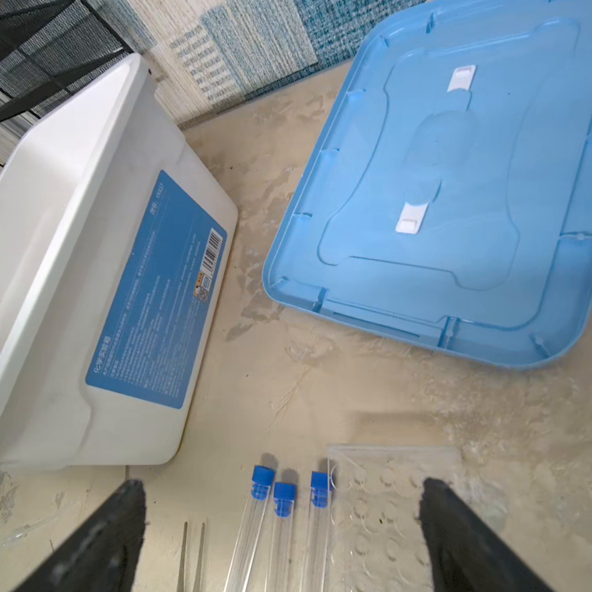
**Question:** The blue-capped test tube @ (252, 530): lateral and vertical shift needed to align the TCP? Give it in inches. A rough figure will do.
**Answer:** 1 left, then 7 down

